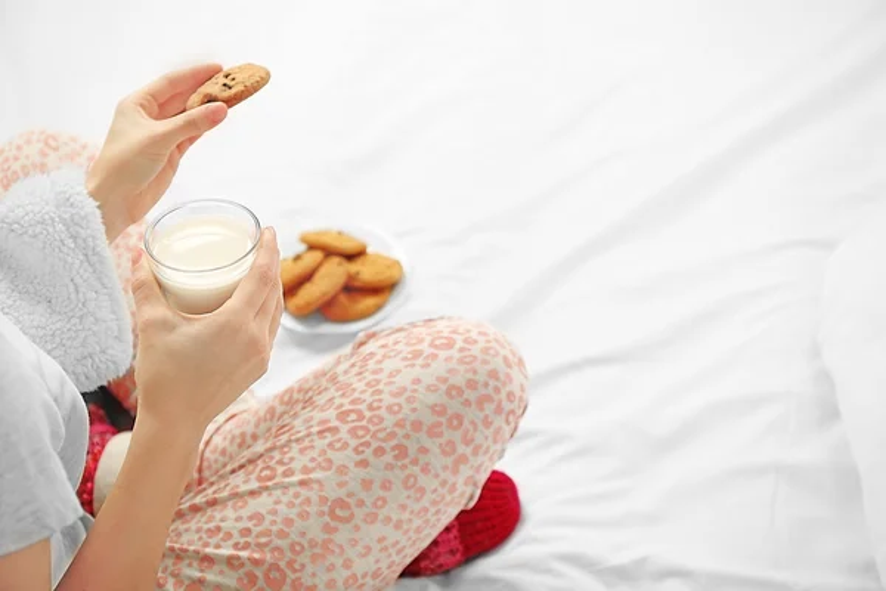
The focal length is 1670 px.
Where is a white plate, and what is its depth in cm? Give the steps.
Location: (372, 246)
Endpoints: (275, 226), (396, 308)
Size in pixels = sqrt((396 - 275)**2 + (308 - 226)**2) = 146 px
Physical size ~ 15.2 cm
Distance from the camera = focal length * physical size / size in pixels = 1670 * 15.2 / 146 = 173.9 cm
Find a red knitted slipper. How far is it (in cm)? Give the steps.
Location: (473, 529)
Endpoints: (402, 575), (516, 491)
Size in pixels = sqrt((516 - 402)**2 + (575 - 491)**2) = 142 px
Physical size ~ 12.1 cm
Distance from the camera = focal length * physical size / size in pixels = 1670 * 12.1 / 142 = 142.3 cm
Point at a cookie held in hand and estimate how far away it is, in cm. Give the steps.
Location: (231, 86)
Endpoints: (185, 105), (269, 71)
Size in pixels = sqrt((269 - 185)**2 + (105 - 71)**2) = 91 px
Physical size ~ 7.4 cm
Distance from the camera = focal length * physical size / size in pixels = 1670 * 7.4 / 91 = 135.8 cm
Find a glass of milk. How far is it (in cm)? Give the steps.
Location: (201, 251)
Endpoints: (166, 296), (241, 206)
Size in pixels = sqrt((241 - 166)**2 + (296 - 206)**2) = 117 px
Physical size ~ 8.8 cm
Distance from the camera = focal length * physical size / size in pixels = 1670 * 8.8 / 117 = 125.6 cm
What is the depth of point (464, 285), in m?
1.701
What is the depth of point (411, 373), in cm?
132.7
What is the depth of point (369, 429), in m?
1.301
